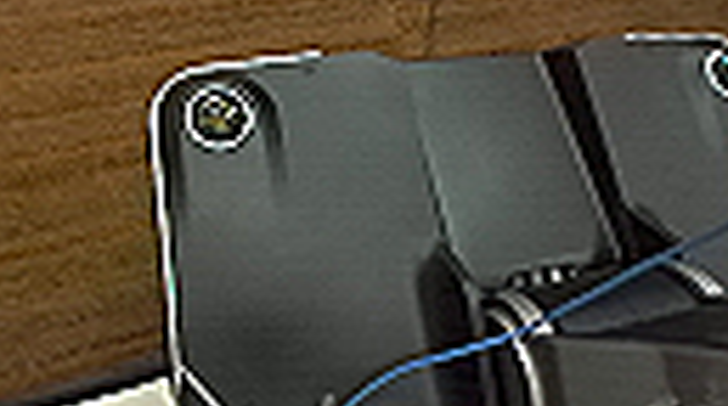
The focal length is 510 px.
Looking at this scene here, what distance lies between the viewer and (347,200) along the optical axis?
0.44 metres

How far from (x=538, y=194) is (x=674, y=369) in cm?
26.8

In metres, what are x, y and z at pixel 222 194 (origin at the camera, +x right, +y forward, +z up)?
(-0.115, 0.429, 0.007)

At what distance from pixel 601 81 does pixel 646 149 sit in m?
0.09

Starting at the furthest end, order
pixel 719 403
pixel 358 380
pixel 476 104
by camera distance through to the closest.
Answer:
pixel 476 104
pixel 358 380
pixel 719 403

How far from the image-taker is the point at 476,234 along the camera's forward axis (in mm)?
479

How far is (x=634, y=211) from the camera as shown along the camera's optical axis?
0.49 m

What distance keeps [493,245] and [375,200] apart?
12.5cm

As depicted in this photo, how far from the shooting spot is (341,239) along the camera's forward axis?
0.43 m

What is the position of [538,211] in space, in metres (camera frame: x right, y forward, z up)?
(0.175, 0.501, -0.009)

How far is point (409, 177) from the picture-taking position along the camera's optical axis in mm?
456

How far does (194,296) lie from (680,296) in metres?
0.37

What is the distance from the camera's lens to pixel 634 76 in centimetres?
53.6

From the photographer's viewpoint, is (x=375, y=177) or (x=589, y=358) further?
(x=375, y=177)

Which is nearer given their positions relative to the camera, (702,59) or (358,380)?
(358,380)

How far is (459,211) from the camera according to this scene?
48.6cm

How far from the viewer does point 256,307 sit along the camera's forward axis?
41.1 centimetres

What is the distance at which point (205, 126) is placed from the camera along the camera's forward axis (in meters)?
0.43

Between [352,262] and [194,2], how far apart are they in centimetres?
35.0

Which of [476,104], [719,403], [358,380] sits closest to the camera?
[719,403]

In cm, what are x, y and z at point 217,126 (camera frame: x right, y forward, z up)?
(-12.1, 43.5, 6.3)

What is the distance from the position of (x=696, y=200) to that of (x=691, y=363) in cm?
32.7

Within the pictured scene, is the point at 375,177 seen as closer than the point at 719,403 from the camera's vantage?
No
